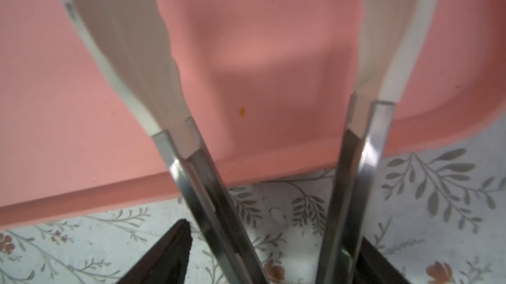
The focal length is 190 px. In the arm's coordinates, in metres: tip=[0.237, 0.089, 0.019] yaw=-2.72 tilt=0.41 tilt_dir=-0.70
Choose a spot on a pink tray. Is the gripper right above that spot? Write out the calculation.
Pink tray: pixel (264, 41)
Spot straight below the gripper: (265, 219)
Error right in the image: about 0.000 m
Error up in the image: about 0.086 m
Image right, in the arm's axes = (cos(yaw), sin(yaw)) = (cos(-2.72), sin(-2.72)) = (-0.912, -0.409)
Image up, in the arm's axes = (-sin(yaw), cos(yaw)) = (0.409, -0.912)
Move = error right * image right + error up * image up = 0.000 * (-0.912, -0.409) + 0.086 * (0.409, -0.912) = (0.035, -0.078) m
Goal = tip + move = (0.237, 0.089) + (0.035, -0.078) = (0.272, 0.011) m
Length of the move = sqrt(0.035^2 + (-0.078)^2) = 0.085 m
Lined up (within 0.02 m)? 0.085 >= 0.02, so no
